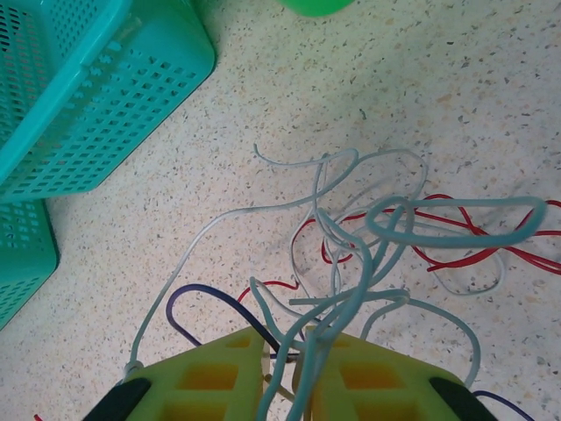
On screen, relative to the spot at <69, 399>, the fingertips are higher.
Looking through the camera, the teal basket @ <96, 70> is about 195mm away.
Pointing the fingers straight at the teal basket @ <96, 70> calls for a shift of 108mm left and 60mm up.
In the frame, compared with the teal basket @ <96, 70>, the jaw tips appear lower.
